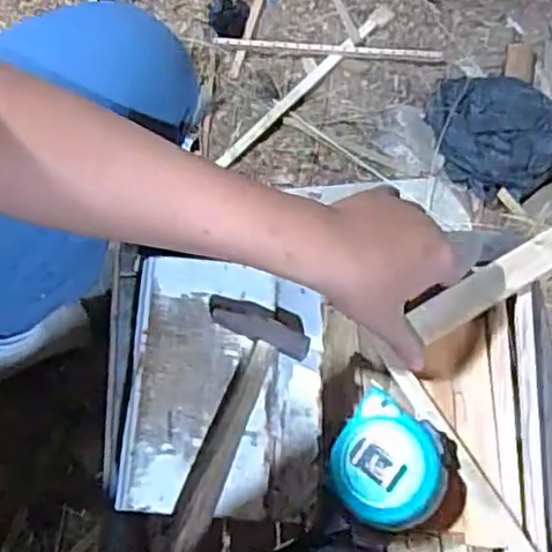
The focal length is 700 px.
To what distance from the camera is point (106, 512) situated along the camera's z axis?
0.828 meters

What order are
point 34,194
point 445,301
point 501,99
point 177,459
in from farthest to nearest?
point 501,99
point 445,301
point 177,459
point 34,194

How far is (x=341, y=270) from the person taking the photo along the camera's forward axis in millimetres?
434

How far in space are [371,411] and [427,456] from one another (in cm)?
4.6

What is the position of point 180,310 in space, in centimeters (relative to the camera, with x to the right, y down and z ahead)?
(-7.1, 2.4, 50.5)

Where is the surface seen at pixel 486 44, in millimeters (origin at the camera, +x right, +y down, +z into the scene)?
(330, -370, 1110)

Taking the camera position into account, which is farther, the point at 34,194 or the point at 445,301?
the point at 445,301

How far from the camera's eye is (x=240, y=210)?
1.370 ft

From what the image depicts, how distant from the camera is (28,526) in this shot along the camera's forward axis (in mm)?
819

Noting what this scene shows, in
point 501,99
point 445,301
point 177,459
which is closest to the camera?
point 177,459

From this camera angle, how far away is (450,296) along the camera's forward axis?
1.798 feet

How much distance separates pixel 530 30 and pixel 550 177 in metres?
0.304

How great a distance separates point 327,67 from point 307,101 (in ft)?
0.233

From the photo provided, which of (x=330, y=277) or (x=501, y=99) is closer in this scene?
(x=330, y=277)

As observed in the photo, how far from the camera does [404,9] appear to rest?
1.111 meters

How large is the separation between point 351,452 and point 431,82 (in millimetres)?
743

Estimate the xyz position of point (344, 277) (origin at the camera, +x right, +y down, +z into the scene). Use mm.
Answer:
(41, 0, 437)

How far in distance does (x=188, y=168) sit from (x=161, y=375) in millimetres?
157

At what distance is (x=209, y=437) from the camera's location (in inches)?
18.64

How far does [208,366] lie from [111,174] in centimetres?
16.2

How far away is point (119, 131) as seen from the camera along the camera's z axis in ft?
1.341

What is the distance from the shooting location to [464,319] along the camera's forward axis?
546 mm

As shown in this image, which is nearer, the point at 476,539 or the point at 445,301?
the point at 476,539
